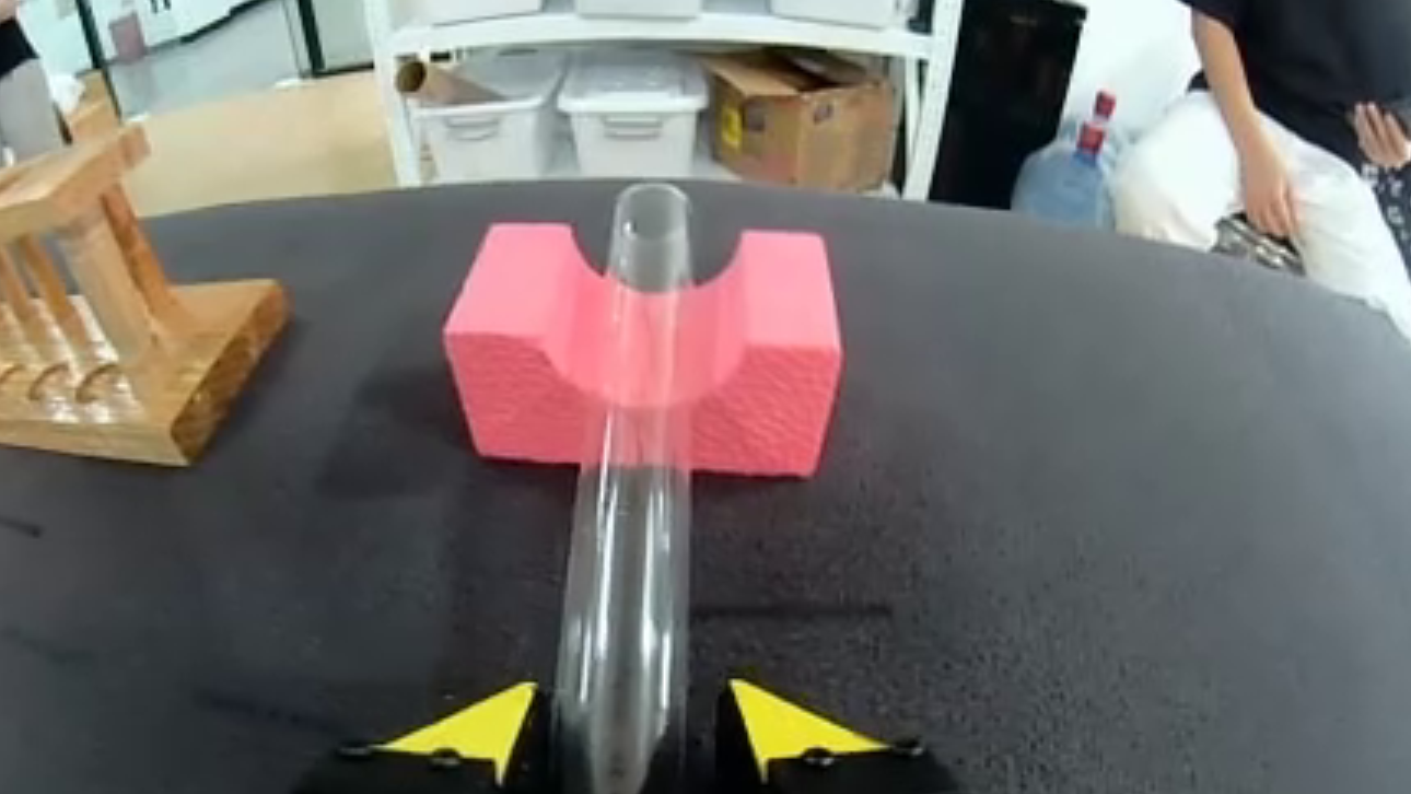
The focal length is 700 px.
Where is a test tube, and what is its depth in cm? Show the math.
Pixel: (621, 664)
Edge pixels: (554, 679), (685, 688)
Size in the image = sqrt((685 - 554)^2 + (688 - 679)^2) = 131 px
True size: about 2.1 cm
Distance = focal length * true size / size in the image = 700 * 2.1 / 131 = 11.2 cm
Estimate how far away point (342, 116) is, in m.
2.41
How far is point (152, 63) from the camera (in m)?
3.11
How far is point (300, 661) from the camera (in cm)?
12.4
